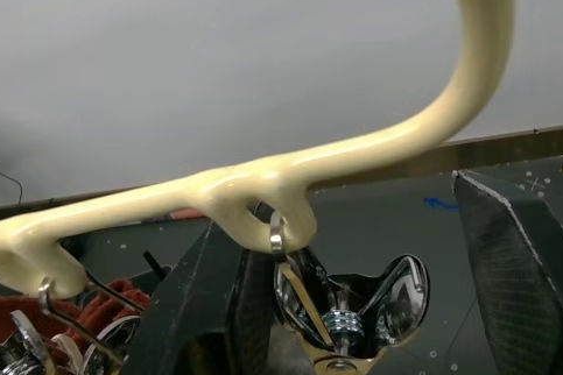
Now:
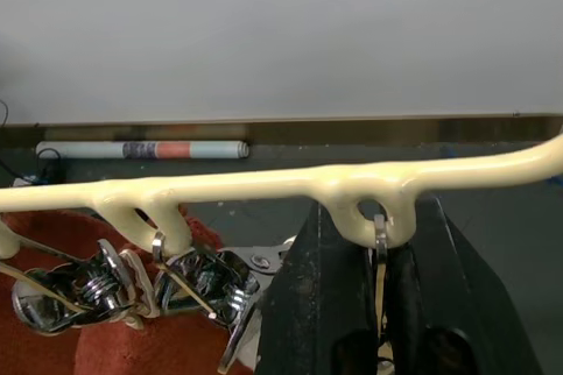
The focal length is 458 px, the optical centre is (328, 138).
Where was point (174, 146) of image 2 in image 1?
hidden
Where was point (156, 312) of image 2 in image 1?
moved
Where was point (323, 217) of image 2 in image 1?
on the gripper
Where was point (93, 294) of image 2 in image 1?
moved
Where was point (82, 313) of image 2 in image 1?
on the gripper
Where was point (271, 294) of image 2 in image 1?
on the gripper
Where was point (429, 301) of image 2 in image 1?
on the gripper
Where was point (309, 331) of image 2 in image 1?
on the gripper
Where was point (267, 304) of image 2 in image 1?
on the gripper
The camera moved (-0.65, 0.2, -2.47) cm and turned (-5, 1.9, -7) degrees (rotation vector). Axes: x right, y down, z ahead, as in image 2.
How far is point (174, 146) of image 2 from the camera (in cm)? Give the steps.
Match in image 1: hidden, so can't triangulate
Estimated depth ≈ 105.5 cm
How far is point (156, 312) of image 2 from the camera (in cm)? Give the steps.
Match in image 1: it moved, so can't triangulate
Estimated depth ≈ 10.1 cm
